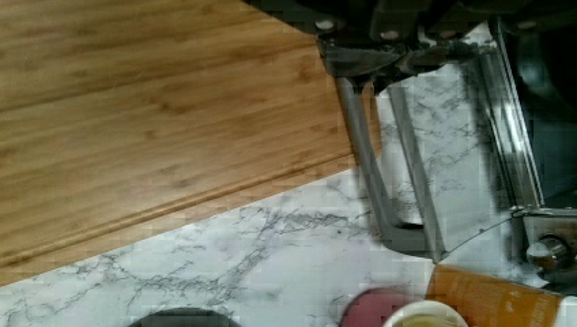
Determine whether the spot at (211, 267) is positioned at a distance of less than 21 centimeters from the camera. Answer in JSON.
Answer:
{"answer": false}
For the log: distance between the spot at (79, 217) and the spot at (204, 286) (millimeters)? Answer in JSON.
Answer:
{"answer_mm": 128}
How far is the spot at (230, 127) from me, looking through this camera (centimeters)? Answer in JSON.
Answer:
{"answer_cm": 40.2}
